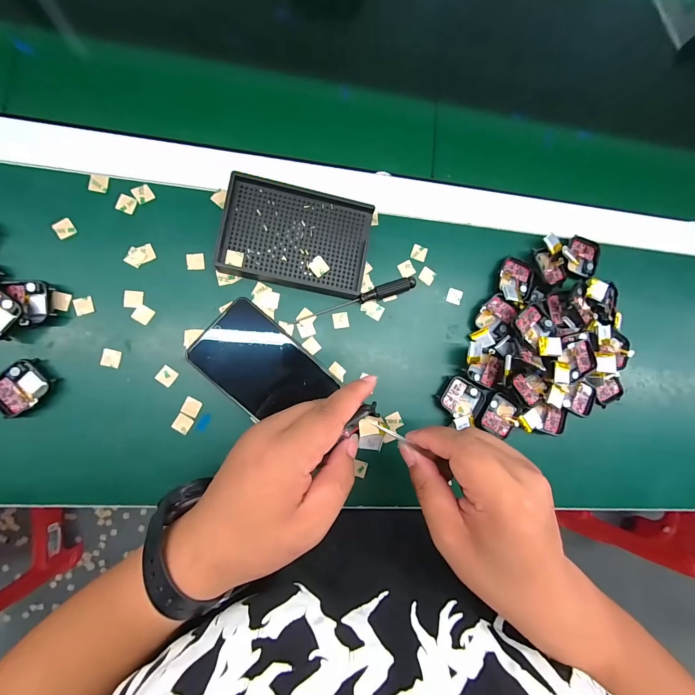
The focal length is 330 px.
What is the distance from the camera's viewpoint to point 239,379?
299 mm

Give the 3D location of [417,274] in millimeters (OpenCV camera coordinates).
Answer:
(74, -77, 342)

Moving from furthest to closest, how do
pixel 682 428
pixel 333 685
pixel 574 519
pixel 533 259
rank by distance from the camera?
pixel 574 519
pixel 682 428
pixel 533 259
pixel 333 685

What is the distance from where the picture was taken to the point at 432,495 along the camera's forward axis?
0.219 m

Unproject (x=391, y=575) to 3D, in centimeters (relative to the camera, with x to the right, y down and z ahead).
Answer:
(3.4, 17.5, 25.0)

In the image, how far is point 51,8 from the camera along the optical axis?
1.931ft

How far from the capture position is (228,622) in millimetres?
201

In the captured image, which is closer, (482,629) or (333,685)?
(333,685)

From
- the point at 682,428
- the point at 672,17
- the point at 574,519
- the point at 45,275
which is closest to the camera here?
the point at 45,275

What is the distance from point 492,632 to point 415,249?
1.050 ft

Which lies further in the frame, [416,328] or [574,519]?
[574,519]

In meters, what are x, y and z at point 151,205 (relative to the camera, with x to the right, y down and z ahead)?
(-0.186, -0.135, 0.311)

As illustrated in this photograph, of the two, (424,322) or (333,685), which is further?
(424,322)

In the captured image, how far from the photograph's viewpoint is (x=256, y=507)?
180 mm

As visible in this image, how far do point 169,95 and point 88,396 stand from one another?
351 mm

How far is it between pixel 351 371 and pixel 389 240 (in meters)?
0.141

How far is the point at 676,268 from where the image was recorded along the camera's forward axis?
383 millimetres

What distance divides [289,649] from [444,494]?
0.413 feet

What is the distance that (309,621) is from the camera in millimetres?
203

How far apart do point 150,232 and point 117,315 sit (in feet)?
0.272

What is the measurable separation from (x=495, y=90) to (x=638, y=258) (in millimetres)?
1055

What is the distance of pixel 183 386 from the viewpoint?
0.998 ft

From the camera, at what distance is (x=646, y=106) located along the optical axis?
2.982ft
